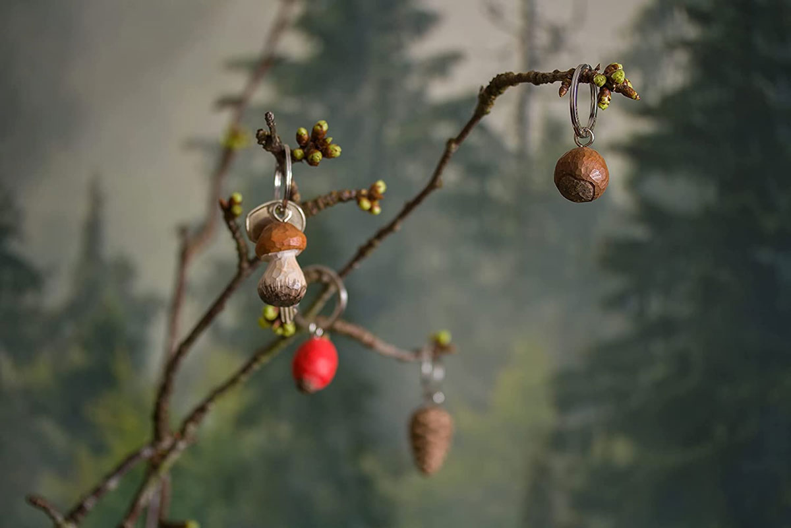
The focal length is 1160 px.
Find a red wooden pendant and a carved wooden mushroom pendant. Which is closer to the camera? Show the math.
Red wooden pendant: pixel (315, 364), depth ≈ 57.3 cm
Carved wooden mushroom pendant: pixel (281, 264), depth ≈ 44.5 cm
Comparison: 44.5 < 57.3
Closer to the camera: carved wooden mushroom pendant
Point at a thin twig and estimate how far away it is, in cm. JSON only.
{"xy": [191, 340], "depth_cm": 55.2}
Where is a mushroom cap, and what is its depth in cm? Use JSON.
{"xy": [280, 239], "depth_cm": 44.7}
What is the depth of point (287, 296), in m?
0.443
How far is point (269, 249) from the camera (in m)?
0.446
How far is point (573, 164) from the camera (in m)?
0.454
